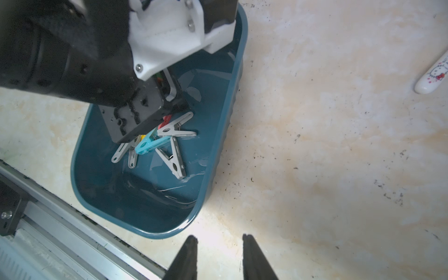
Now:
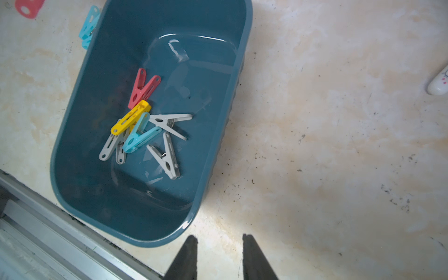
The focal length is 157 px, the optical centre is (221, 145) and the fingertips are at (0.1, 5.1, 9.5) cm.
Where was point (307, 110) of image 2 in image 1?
[302, 112]
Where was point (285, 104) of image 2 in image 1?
[280, 107]
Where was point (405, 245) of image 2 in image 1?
[400, 237]
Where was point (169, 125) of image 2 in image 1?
[176, 130]
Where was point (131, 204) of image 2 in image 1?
[141, 202]
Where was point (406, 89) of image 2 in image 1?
[395, 89]
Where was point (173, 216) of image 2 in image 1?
[178, 212]
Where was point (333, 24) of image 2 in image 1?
[324, 32]
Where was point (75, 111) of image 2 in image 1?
[92, 118]
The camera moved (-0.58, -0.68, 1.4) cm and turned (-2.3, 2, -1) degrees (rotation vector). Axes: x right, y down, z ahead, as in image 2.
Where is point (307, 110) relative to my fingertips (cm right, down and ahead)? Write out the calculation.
Match in image 1: (302, 112)
Lens distortion: small
Corrected for the turn = (302, 112) rotated by (2.3, -2, 1) degrees = (296, 107)
Disparity in x = 296 - 307 = -11 px
Pixels from centre = 296 - 221 = 75 px
Depth = (focal length * move right - pixels from centre * move ahead) / disparity = (157 * (-0.58) - 75 * 1.4) / (-11) = (-91.06 - 105) / (-11) = -196.06 / (-11) = 17.8 cm
Right of the camera: about 9.8 cm
Down from the camera: about -3.7 cm
Offset = (right, down, depth) - fingertips = (9.8, -3.7, 17.8) - (0.1, 5.1, 9.5) = (9.7, -8.8, 8.3) cm
Would closing now pinch that exact spot? no
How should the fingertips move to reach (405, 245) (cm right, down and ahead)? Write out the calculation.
Match in image 1: (400, 237)
Lens distortion: small
Corrected for the turn = (400, 237) rotated by (2.3, -2, 1) degrees = (383, 228)
Disparity in x = 383 - 405 = -22 px
Pixels from centre = 383 - 221 = 162 px
Depth = (focal length * move right - pixels from centre * move ahead) / disparity = (157 * (-0.58) - 162 * 1.4) / (-22) = (-91.06 - 226.8) / (-22) = -317.86 / (-22) = 14.4 cm
Right of the camera: about 17.0 cm
Down from the camera: about 8.5 cm
Offset = (right, down, depth) - fingertips = (17.0, 8.5, 14.4) - (0.1, 5.1, 9.5) = (16.9, 3.4, 4.9) cm
Would closing now pinch that exact spot? no
